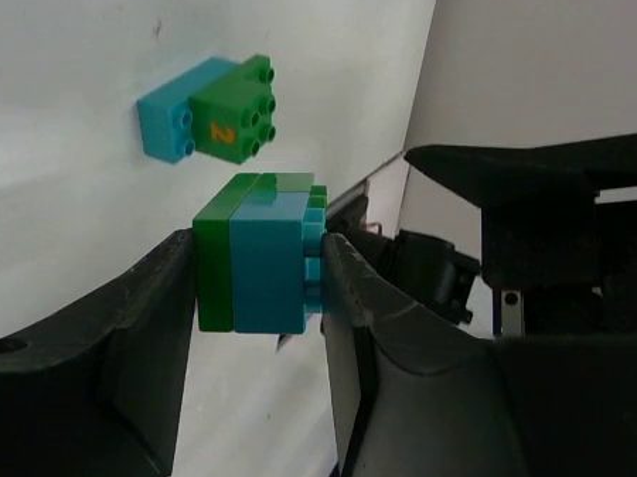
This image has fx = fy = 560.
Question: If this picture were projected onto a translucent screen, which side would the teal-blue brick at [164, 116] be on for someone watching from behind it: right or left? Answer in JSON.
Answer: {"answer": "right"}

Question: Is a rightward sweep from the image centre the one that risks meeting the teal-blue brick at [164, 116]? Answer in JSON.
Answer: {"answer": "no"}

